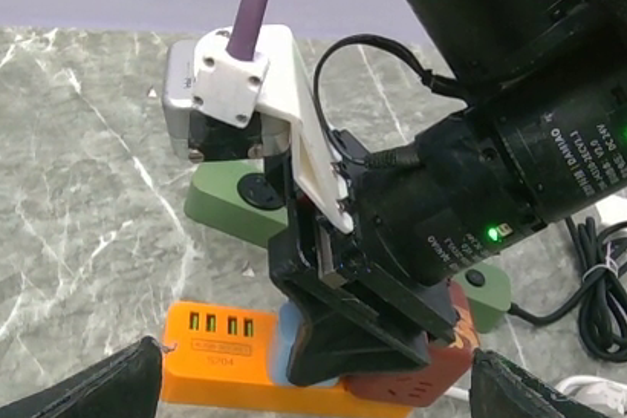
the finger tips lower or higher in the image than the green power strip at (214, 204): Lower.
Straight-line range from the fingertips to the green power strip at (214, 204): 28.6 centimeters.
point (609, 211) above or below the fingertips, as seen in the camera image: Above.
